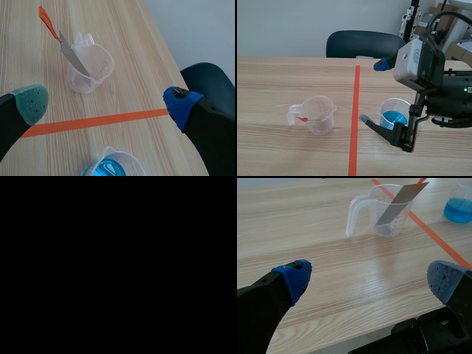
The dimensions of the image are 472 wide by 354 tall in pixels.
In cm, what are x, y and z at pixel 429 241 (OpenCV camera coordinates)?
(16.9, -6.3, 32.9)

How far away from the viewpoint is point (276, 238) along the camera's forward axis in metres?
0.329

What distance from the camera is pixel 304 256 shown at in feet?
0.957

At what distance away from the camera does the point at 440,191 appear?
0.509 metres

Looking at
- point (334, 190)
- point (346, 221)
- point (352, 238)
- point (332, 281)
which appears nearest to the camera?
point (332, 281)

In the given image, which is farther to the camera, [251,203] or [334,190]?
[334,190]

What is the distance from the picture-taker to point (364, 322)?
8.19 inches

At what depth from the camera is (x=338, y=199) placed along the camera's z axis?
0.456 m

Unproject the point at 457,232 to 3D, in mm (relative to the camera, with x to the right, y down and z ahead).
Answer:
(252, -90, 353)

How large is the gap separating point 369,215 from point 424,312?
0.283 meters

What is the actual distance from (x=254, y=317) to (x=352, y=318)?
16.2cm

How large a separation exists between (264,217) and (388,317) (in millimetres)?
401

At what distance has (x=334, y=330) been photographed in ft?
0.657

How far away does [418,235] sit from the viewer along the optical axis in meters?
0.343

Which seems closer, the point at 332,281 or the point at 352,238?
the point at 332,281

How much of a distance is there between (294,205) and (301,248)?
0.673 ft

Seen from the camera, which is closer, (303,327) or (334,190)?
(303,327)

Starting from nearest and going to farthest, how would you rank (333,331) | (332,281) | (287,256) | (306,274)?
(306,274), (333,331), (332,281), (287,256)

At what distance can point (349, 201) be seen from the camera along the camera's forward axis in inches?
17.70

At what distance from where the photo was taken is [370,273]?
266 millimetres

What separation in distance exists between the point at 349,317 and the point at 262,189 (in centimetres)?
55.7

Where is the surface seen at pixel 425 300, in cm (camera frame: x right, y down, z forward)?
(11.2, 5.2, 23.3)

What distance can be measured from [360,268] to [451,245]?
21.9cm
